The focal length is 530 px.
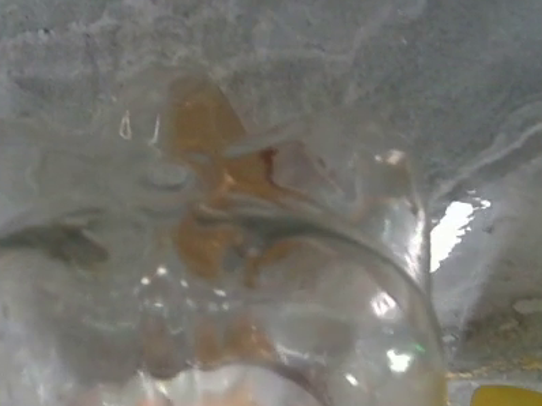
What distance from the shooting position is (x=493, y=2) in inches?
2.63

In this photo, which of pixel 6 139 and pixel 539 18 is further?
pixel 6 139

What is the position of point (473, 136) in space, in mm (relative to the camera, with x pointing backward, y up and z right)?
(-76, 9, 28)

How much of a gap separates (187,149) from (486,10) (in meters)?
0.047

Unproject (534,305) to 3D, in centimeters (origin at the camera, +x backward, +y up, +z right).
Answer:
(-9.1, -1.7, 4.3)

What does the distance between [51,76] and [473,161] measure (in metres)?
0.065

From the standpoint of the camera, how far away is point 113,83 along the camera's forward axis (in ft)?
0.267

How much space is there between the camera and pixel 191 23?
7.4cm

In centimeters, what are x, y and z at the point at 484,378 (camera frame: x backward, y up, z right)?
(-10.2, -3.3, 4.0)

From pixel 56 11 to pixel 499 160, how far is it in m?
0.067

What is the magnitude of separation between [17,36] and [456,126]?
6.7 cm

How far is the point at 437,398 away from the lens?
0.101m

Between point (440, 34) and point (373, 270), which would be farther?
point (373, 270)

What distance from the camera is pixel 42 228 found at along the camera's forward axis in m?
0.098

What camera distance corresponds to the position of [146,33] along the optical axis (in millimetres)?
76

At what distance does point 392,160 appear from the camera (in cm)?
8.2

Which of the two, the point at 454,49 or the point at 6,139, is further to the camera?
the point at 6,139

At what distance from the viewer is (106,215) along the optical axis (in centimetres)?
9.5

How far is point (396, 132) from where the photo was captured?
78mm

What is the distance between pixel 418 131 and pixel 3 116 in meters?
0.068
